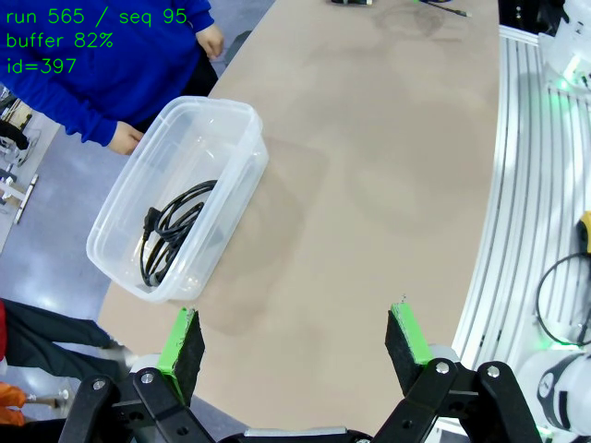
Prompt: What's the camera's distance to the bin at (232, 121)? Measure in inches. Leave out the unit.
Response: 21.2

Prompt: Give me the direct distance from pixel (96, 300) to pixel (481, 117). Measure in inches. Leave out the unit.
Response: 79.6

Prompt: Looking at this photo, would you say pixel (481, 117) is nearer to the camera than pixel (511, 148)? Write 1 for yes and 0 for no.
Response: 1

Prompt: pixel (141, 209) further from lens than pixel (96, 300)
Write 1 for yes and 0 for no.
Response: 0

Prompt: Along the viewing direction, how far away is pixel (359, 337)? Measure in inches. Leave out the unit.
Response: 17.2

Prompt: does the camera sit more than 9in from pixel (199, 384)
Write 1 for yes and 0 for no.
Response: 1

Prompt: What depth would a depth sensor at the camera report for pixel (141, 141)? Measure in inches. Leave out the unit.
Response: 21.4

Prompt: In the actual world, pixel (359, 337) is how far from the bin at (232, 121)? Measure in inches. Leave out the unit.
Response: 15.6

